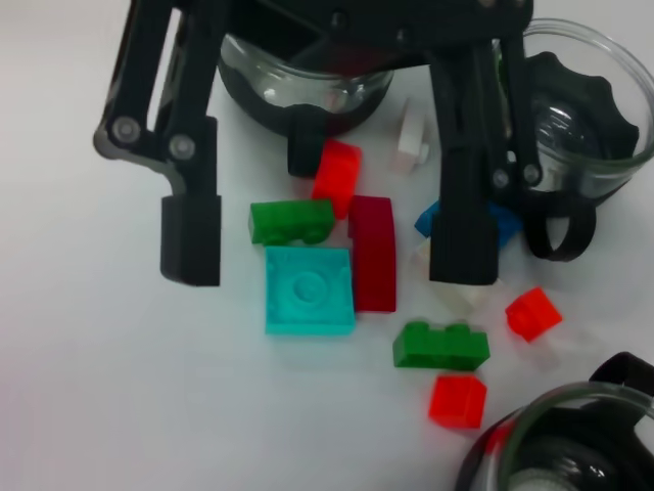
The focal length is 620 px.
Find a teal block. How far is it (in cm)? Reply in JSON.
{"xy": [309, 289], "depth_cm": 22.6}
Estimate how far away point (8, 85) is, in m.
0.254
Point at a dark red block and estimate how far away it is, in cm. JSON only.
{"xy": [374, 254], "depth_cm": 23.7}
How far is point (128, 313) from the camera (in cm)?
22.0
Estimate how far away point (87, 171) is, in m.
0.243
